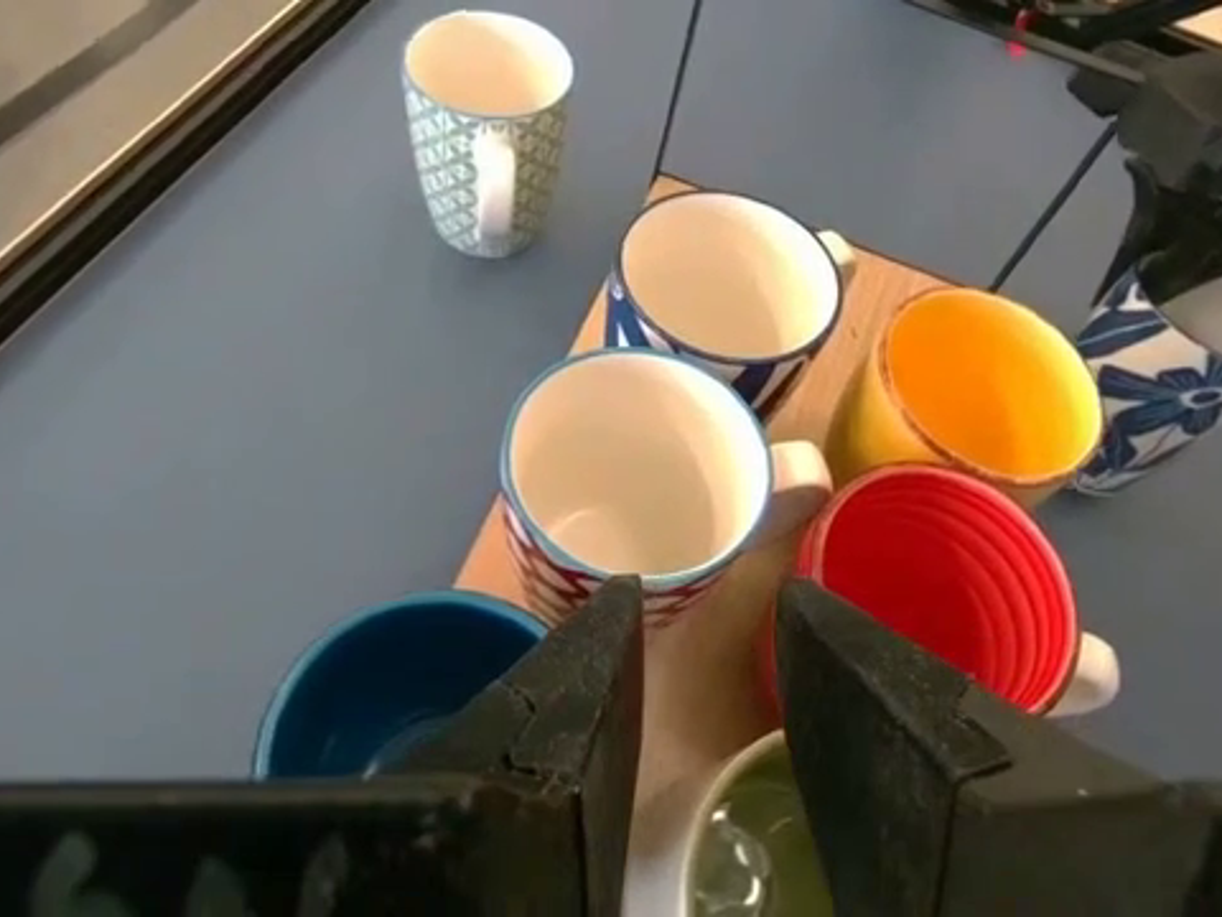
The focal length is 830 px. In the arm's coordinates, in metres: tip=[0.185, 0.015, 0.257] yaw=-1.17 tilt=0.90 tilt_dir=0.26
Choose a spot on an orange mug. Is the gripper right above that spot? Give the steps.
Orange mug: pixel (971, 393)
Where the gripper would land: (548, 841)
Error right in the picture ~ 0.153 m
Error up in the picture ~ 0.156 m
Picture right, in the arm's axes = (cos(yaw), sin(yaw)) = (cos(-1.17), sin(-1.17)) = (0.390, -0.921)
Picture up, in the arm's axes = (-sin(yaw), cos(yaw)) = (0.921, 0.390)
Move = error right * picture right + error up * picture up = 0.153 * (0.390, -0.921) + 0.156 * (0.921, 0.390) = (0.203, -0.080) m
Goal = tip + move = (0.185, 0.015) + (0.203, -0.080) = (0.388, -0.065) m
Distance to move = sqrt(0.203**2 + (-0.080)**2) = 0.218 m
Lined up (within 0.02 m)? 0.218 >= 0.02, so no
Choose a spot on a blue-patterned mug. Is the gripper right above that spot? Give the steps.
Blue-patterned mug: pixel (1185, 357)
Where the gripper would land: (548, 841)
Error right in the picture ~ 0.259 m
Error up in the picture ~ 0.184 m
Picture right, in the arm's axes = (cos(yaw), sin(yaw)) = (cos(-1.17), sin(-1.17)) = (0.390, -0.921)
Picture up, in the arm's axes = (-sin(yaw), cos(yaw)) = (0.921, 0.390)
Move = error right * picture right + error up * picture up = 0.259 * (0.390, -0.921) + 0.184 * (0.921, 0.390) = (0.270, -0.167) m
Goal = tip + move = (0.185, 0.015) + (0.270, -0.167) = (0.455, -0.152) m
Distance to move = sqrt(0.270**2 + (-0.167)**2) = 0.317 m
Lined up (within 0.02 m)? 0.317 >= 0.02, so no
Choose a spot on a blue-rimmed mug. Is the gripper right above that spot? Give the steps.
Blue-rimmed mug: pixel (647, 485)
Where the gripper would land: (548, 841)
Error right in the picture ~ 0.024 m
Error up in the picture ~ 0.114 m
Picture right, in the arm's axes = (cos(yaw), sin(yaw)) = (cos(-1.17), sin(-1.17)) = (0.390, -0.921)
Picture up, in the arm's axes = (-sin(yaw), cos(yaw)) = (0.921, 0.390)
Move = error right * picture right + error up * picture up = 0.024 * (0.390, -0.921) + 0.114 * (0.921, 0.390) = (0.114, 0.022) m
Goal = tip + move = (0.185, 0.015) + (0.114, 0.022) = (0.299, 0.037) m
Distance to move = sqrt(0.114**2 + 0.022**2) = 0.116 m
Lined up (within 0.02 m)? 0.116 >= 0.02, so no
